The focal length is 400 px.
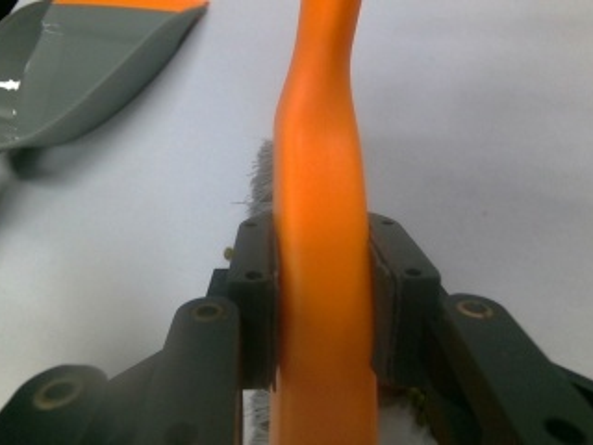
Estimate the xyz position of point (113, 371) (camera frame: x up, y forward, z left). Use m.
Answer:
(-0.070, 0.184, 0.085)

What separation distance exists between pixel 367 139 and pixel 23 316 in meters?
0.211

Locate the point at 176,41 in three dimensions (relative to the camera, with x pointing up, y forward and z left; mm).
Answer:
(112, 246, 74)

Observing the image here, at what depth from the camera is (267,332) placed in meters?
0.075

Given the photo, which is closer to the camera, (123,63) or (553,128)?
(553,128)

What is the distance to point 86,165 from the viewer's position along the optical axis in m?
0.246

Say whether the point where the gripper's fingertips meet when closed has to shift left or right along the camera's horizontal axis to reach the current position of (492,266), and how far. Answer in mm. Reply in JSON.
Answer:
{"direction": "right", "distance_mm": 63}

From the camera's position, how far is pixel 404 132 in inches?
6.72

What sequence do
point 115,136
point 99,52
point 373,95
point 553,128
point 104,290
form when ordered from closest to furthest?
point 553,128
point 373,95
point 104,290
point 115,136
point 99,52

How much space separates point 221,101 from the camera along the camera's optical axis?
220mm

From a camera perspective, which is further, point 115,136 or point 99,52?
point 99,52

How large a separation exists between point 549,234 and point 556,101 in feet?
0.172

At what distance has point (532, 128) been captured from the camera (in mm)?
151

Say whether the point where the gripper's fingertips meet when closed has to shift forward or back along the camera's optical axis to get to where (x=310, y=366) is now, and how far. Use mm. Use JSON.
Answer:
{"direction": "back", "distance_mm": 33}

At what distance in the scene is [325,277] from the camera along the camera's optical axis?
3.31 inches

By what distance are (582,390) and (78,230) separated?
0.238 meters

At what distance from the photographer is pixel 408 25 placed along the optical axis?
0.621 ft

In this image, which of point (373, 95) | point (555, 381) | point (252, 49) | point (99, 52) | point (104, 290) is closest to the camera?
point (555, 381)

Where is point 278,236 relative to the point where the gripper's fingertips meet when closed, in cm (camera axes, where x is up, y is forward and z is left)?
(0.3, -2.2, 0.8)

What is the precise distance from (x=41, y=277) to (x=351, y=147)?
0.216m

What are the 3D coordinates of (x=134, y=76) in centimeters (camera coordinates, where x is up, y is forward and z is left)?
(8.7, 23.6, 9.7)

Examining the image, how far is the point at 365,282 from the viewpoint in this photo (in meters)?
0.086

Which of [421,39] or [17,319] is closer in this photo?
[421,39]

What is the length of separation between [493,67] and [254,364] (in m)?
0.154

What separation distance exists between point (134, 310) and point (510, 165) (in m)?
0.174

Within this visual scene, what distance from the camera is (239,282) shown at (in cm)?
7.3

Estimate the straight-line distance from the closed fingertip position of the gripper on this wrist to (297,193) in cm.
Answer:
3.0
